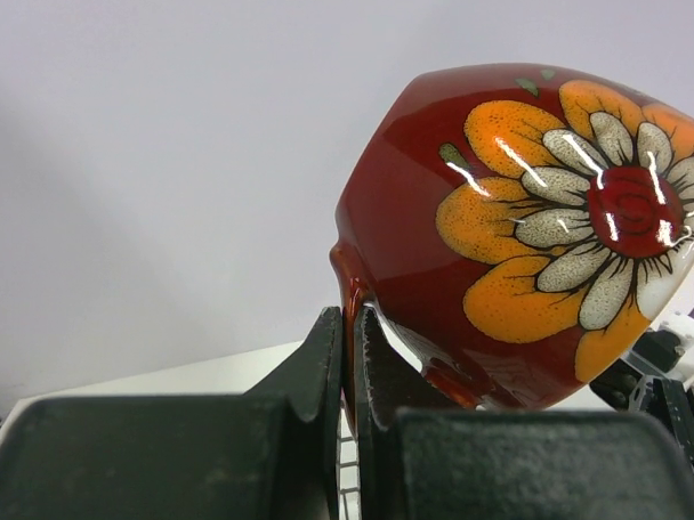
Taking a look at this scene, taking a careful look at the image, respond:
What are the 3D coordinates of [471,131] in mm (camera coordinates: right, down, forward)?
(31, -32, 110)

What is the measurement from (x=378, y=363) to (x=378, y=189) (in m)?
0.049

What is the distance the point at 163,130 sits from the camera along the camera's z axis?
0.457 meters

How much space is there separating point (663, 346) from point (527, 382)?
21.9 cm

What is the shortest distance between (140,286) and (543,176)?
529mm

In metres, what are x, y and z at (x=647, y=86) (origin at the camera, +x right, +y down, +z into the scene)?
(0.357, -0.206, 0.525)

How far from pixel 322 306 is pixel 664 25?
51.5 centimetres

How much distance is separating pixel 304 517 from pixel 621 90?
121 mm

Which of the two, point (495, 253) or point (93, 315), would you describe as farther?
point (93, 315)

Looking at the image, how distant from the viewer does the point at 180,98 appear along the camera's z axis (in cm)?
44.6

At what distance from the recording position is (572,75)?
11.7cm

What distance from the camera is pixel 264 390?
7.9 centimetres

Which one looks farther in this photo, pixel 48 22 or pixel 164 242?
pixel 164 242

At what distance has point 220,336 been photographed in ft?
1.949

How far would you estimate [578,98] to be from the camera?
0.110m

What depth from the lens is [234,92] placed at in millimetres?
452

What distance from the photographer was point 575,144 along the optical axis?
0.340ft

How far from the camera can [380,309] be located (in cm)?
12.9

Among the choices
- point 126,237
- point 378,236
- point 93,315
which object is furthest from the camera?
point 93,315

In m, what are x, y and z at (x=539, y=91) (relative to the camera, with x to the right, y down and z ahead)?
(0.049, -0.043, 0.113)

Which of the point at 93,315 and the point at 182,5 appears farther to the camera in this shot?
the point at 93,315

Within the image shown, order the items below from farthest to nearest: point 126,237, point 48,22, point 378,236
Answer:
1. point 126,237
2. point 48,22
3. point 378,236

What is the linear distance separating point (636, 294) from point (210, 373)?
0.565 m
